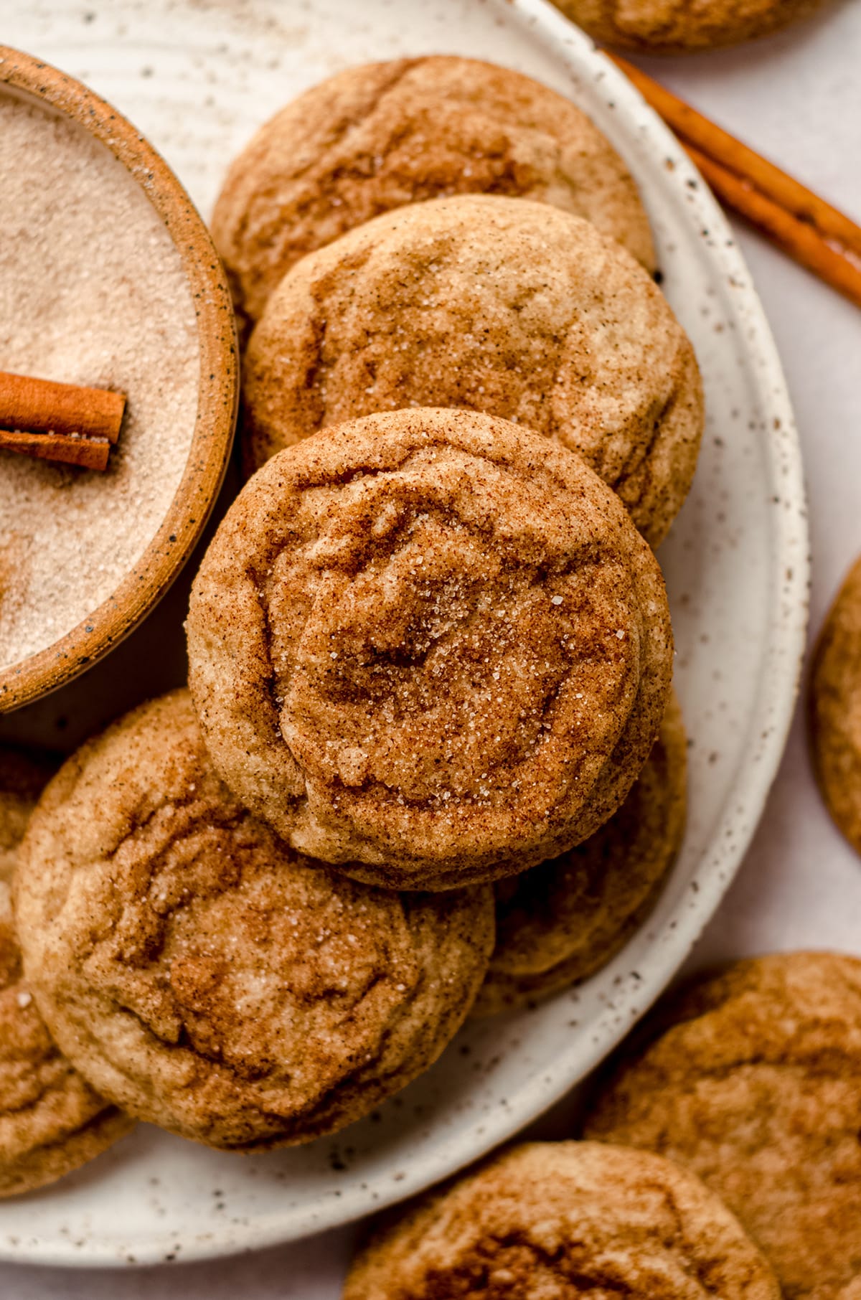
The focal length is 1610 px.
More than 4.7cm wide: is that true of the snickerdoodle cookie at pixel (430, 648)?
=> Yes
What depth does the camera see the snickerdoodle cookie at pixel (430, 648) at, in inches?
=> About 10.2in
